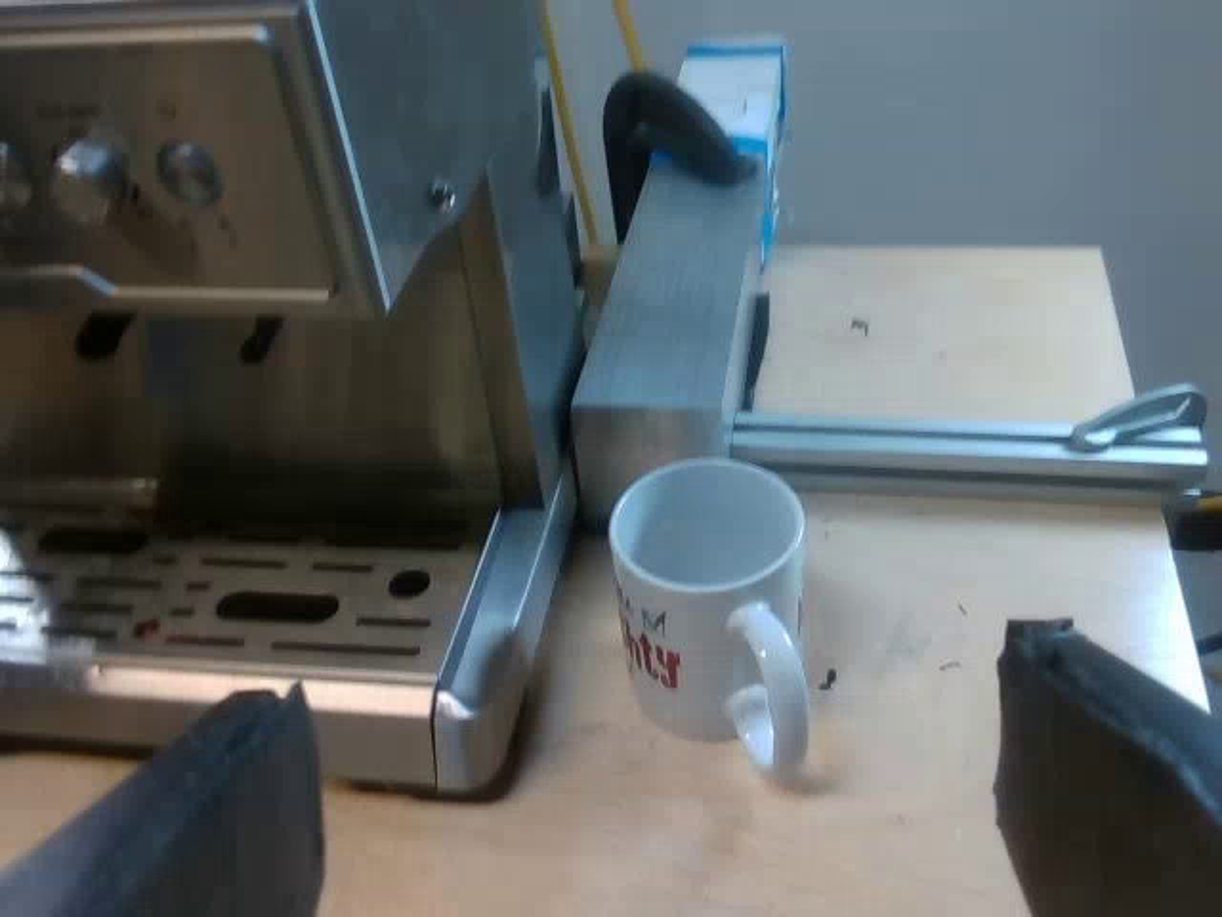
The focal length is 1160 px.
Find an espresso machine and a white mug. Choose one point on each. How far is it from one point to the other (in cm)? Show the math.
Espresso machine: at (291, 344), depth ≈ 52.6 cm
White mug: at (711, 530), depth ≈ 53.1 cm
Difference in the image plane ≈ 20.7 cm
Depth difference = 53.1 - 52.6 = 0.5 cm
Straight-line distance = √(difference in the image plane² + depth difference²) = √(20.7² + 0.5²) = 20.7 cm
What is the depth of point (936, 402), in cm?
69.2
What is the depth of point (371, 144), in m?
0.355
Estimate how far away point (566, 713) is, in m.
0.533
